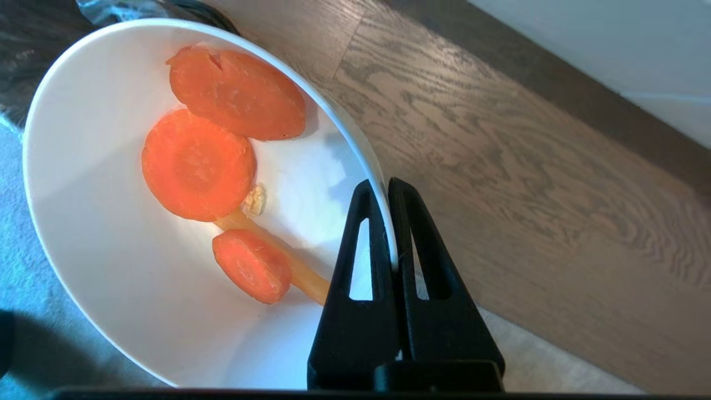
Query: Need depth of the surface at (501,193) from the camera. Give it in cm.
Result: 72.3
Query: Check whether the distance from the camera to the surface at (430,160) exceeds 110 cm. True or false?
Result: False
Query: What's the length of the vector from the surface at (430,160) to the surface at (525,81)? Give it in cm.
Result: 22.3
